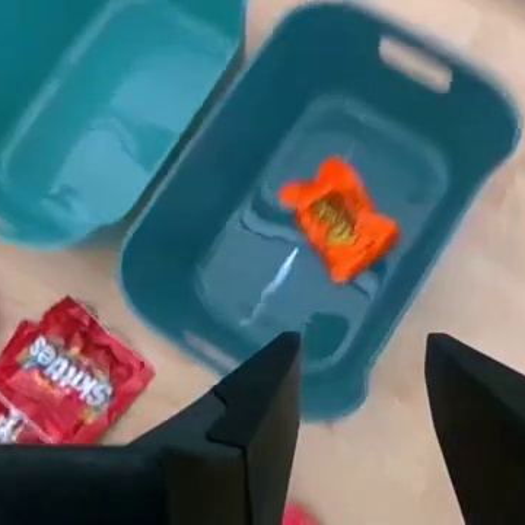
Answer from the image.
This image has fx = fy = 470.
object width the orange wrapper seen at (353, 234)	46 millimeters.
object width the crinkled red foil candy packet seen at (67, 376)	83 millimeters.
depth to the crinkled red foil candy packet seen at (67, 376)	286 millimeters.
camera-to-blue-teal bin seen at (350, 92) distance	313 millimeters.
